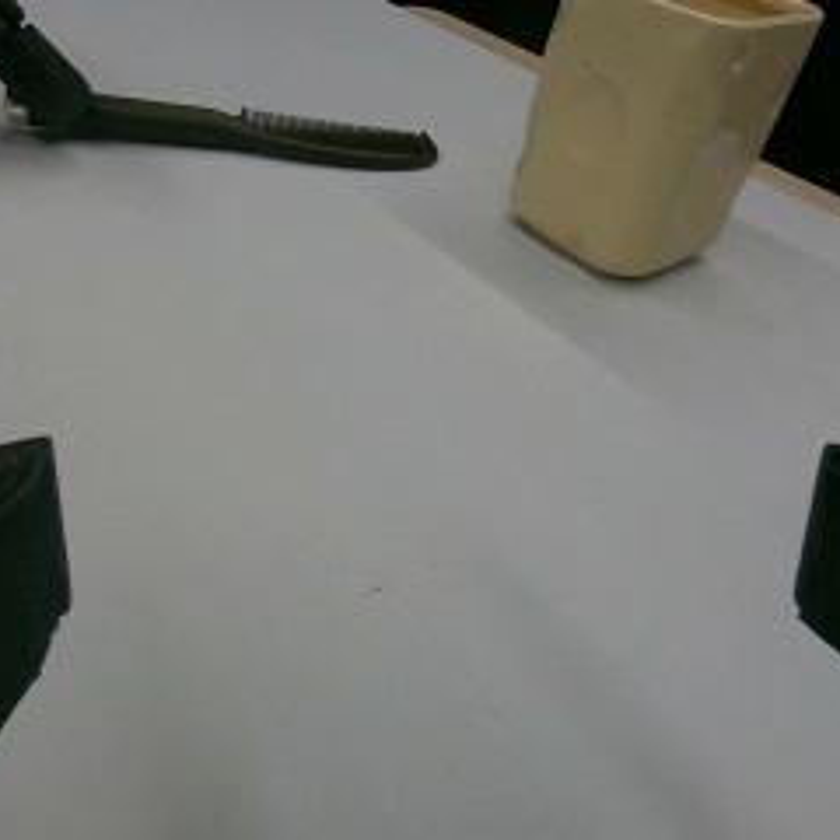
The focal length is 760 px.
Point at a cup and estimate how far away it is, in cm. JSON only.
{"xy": [670, 75], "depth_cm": 27.4}
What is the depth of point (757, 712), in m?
0.182
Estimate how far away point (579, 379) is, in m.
0.275
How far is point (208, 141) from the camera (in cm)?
38.4
